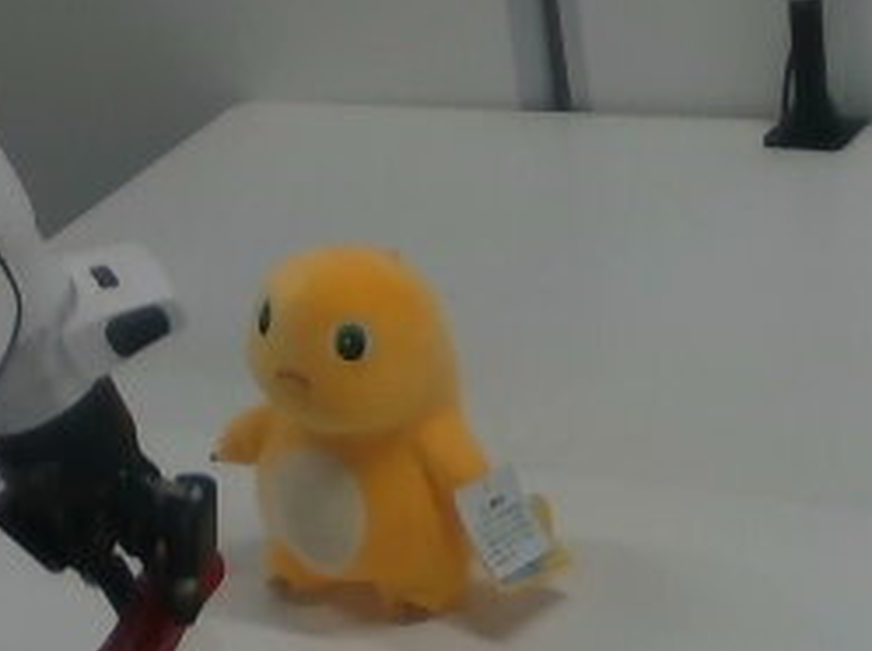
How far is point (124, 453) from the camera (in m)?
1.10
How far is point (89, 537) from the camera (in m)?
1.16
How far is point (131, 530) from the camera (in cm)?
113.4
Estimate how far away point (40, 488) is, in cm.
108.8
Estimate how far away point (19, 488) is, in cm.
109.5
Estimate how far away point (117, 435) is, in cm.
109.4
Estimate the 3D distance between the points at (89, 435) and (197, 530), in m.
0.08
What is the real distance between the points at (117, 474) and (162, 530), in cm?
6.3
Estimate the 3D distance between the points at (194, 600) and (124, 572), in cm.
5.2
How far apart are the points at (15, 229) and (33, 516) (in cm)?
21.9
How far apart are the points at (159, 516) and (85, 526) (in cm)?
4.0
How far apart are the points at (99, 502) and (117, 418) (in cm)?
5.3
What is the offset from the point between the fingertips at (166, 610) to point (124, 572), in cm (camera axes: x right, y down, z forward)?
-2.3, -2.2, -0.5
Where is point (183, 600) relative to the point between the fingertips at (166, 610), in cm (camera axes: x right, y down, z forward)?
1.4, -0.6, -2.8
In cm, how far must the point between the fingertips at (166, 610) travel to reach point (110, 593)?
3.5
